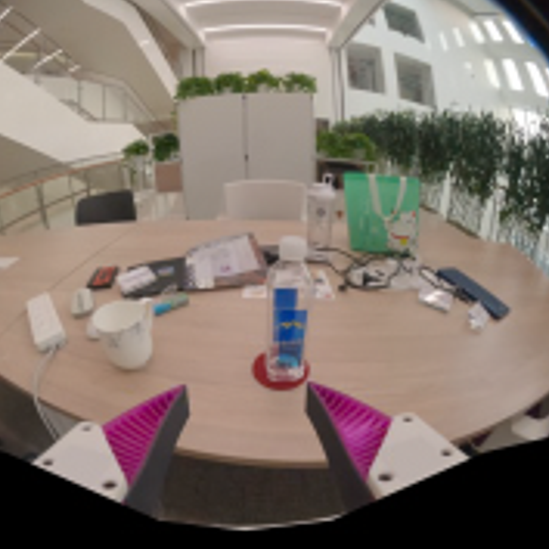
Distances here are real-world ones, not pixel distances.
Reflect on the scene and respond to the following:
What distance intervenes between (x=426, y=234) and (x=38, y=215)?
4731mm

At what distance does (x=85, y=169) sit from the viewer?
11.096 ft

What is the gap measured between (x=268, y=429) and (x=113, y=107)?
621.2cm

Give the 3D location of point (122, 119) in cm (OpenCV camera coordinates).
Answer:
(-319.9, -346.1, 449.2)

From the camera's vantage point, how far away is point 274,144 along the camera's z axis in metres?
2.77

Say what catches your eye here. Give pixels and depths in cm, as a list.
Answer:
- blue bottle (286, 327): 33.9 cm

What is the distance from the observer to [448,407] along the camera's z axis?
0.32 m

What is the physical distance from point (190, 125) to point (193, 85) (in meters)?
0.54

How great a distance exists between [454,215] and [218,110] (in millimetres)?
3234

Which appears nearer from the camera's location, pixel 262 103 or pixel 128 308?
pixel 128 308

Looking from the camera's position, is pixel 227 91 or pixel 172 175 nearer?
pixel 227 91

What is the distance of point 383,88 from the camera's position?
5248mm

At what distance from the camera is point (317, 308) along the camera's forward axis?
0.57 m

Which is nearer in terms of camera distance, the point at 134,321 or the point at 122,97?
the point at 134,321

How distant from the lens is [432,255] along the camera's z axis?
0.89m

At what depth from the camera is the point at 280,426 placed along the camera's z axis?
314 millimetres

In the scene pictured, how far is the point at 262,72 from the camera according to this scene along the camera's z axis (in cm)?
247.8

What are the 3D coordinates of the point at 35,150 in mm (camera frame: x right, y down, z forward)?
(-3014, -1684, 2128)
